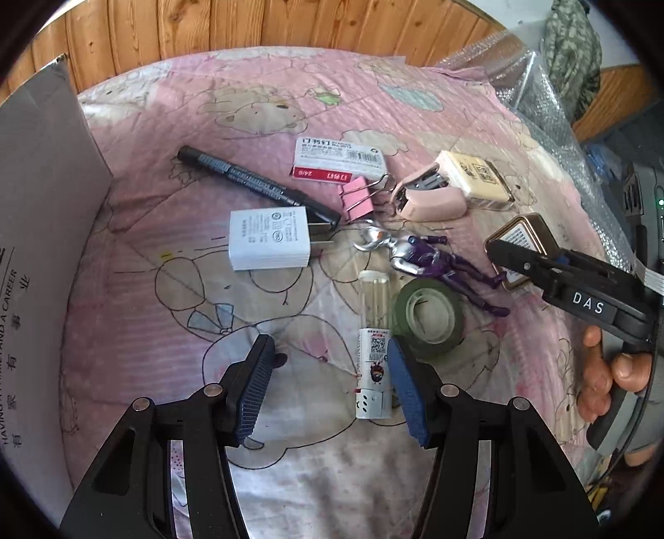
**Where in the image can you see a staple box?**
<338, 160>

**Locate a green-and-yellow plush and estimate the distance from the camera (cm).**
I can't tell, because I don't see any green-and-yellow plush.

**Can you measure the point at <376, 226> to the black marker located at <257, 187>? A rough figure will do. Reply in plain English.**
Looks like 8 centimeters.

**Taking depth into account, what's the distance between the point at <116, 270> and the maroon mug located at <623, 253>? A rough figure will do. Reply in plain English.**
This image doesn't seem to have a maroon mug in it.

**Which of the pink stapler and the point at <219, 364> is the camera farther from? Reply in plain English.**
The pink stapler is further.

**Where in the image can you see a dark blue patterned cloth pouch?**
I can't see the dark blue patterned cloth pouch here.

**what is distance of the point at <469, 256> to the camera
A rough figure will do. Reply in plain English.**
Estimated at 18 centimeters.

